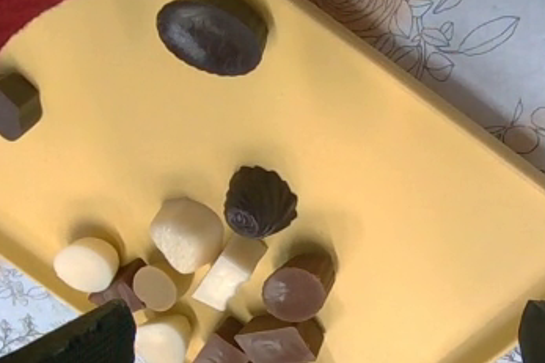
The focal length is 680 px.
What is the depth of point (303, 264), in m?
0.272
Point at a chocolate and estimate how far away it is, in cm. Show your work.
Position in the image: (208, 25)
Edge pixels: (158, 17), (264, 46)
Span in pixels = sqrt((264 - 158)^2 + (46 - 17)^2) = 110 px
Real span: about 3.6 cm
Distance = focal length * real span / span in pixels = 680 * 3.6 / 110 = 22.3 cm
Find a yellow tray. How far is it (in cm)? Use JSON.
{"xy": [453, 233], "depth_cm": 25.2}
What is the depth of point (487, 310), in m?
0.267
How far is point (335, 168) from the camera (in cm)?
25.5
